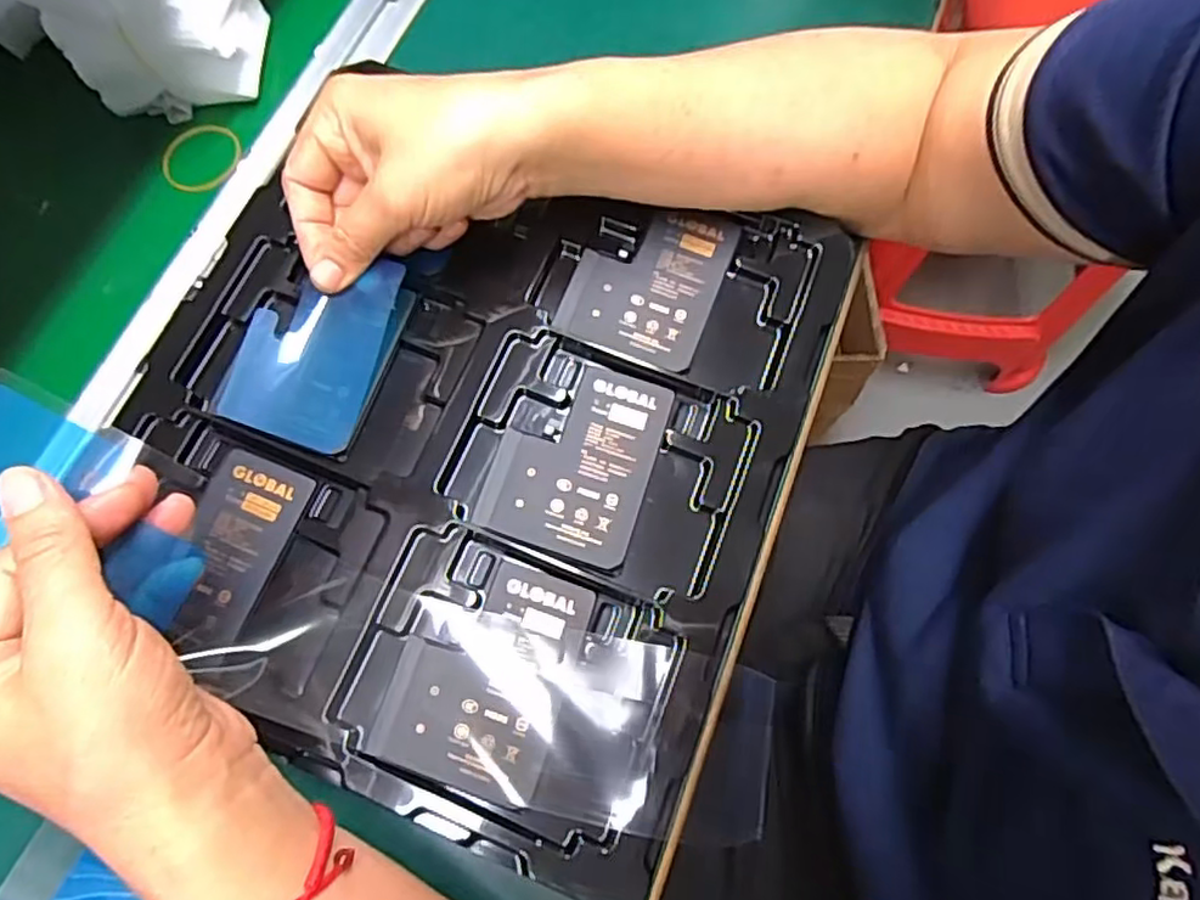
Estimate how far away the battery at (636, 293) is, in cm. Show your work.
Opposite edges: (674, 212), (617, 357)
True size ≈ 7.4 cm
Size in pixels = √((674 - 617)² + (357 - 212)²) = 156 px
Focal length ≈ 750 px
Distance = focal length × true size / size in pixels = 750 × 7.4 / 156 = 35.6 cm
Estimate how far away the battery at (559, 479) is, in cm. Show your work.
Opposite edges: (606, 367), (545, 551)
True size ≈ 8.5 cm
Size in pixels = √((606 - 545)² + (551 - 367)²) = 194 px
Distance = focal length × true size / size in pixels = 750 × 8.5 / 194 = 32.9 cm
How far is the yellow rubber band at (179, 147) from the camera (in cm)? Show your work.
Opposite edges: (161, 158), (241, 158)
True size ≈ 4.6 cm
Size in pixels = 241 - 161 = 80 px
Distance = focal length × true size / size in pixels = 750 × 4.6 / 80 = 43.1 cm
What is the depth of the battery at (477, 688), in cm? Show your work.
Opposite edges: (540, 614), (477, 798)
True size ≈ 7.8 cm
Size in pixels = √((540 - 477)² + (798 - 614)²) = 194 px
Distance = focal length × true size / size in pixels = 750 × 7.8 / 194 = 30.2 cm
